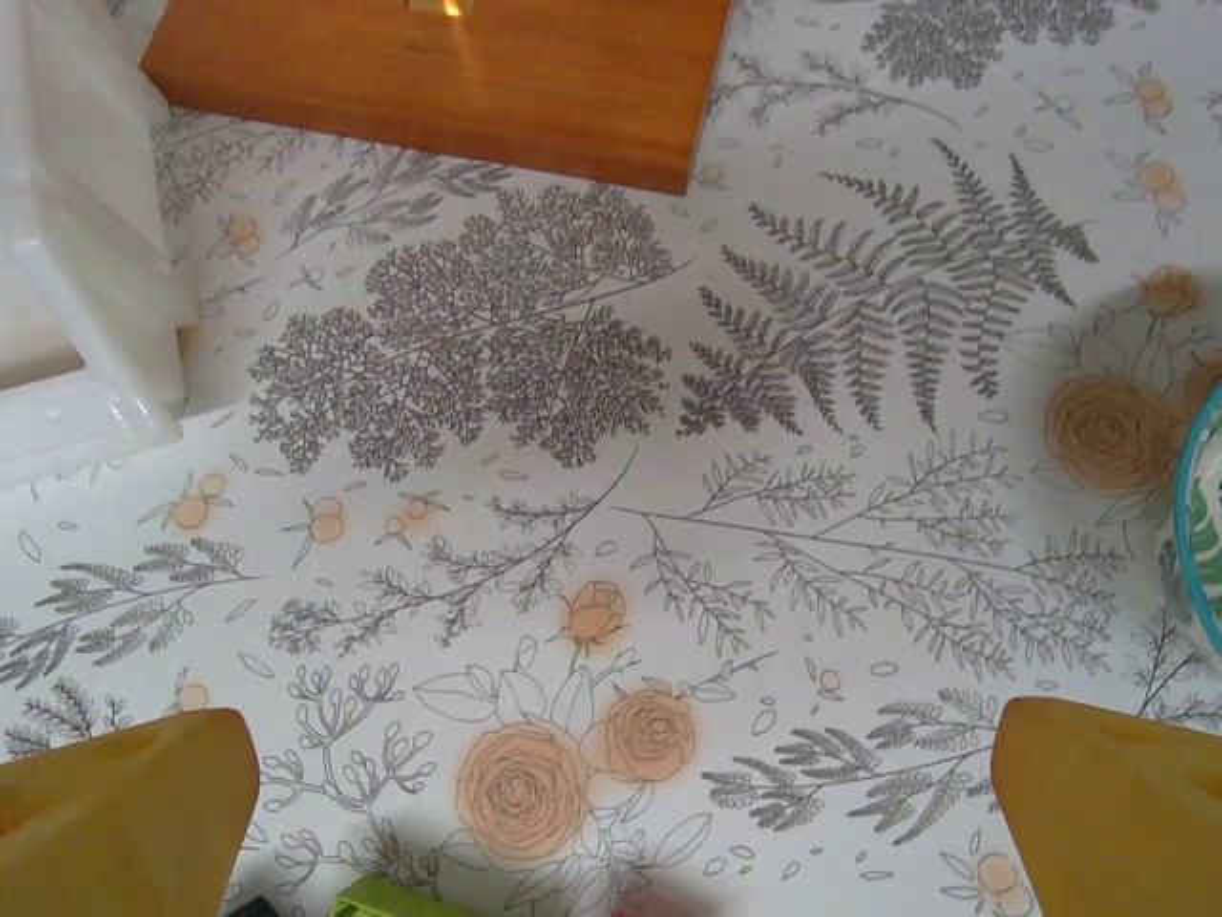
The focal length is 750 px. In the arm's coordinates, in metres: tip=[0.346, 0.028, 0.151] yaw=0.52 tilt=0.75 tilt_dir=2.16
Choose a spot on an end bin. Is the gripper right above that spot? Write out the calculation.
End bin: at (77, 287)
Spot straight below the gripper: (654, 714)
Error right in the image ≈ -0.149 m
Error up in the image ≈ 0.112 m
Image right, in the arm's axes = (cos(yaw), sin(yaw)) = (cos(0.52), sin(0.52)) = (0.868, 0.497)
Image up, in the arm's axes = (-sin(yaw), cos(yaw)) = (-0.497, 0.868)
Move = error right · image right + error up · image up = -0.149 · (0.868, 0.497) + 0.112 · (-0.497, 0.868) = (-0.185, 0.023) m
Target = tip + move = (0.346, 0.028) + (-0.185, 0.023) = (0.161, 0.051) m
Distance to move = √((-0.185)² + 0.023²) = 0.186 m
Lined up (within 0.02 m)? 0.186 ≥ 0.02, so no
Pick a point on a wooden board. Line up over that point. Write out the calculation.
Wooden board: at (440, 79)
Spot straight below the gripper: (654, 714)
Error right in the image ≈ -0.069 m
Error up in the image ≈ 0.219 m
Image right, in the arm's axes = (cos(yaw), sin(yaw)) = (cos(0.52), sin(0.52)) = (0.868, 0.497)
Image up, in the arm's axes = (-sin(yaw), cos(yaw)) = (-0.497, 0.868)
Move = error right · image right + error up · image up = -0.069 · (0.868, 0.497) + 0.219 · (-0.497, 0.868) = (-0.169, 0.156) m
Target = tip + move = (0.346, 0.028) + (-0.169, 0.156) = (0.177, 0.184) m
Distance to move = √((-0.169)² + 0.156²) = 0.230 m
Lined up to begin with (within 0.02 m)? 0.230 ≥ 0.02, so no
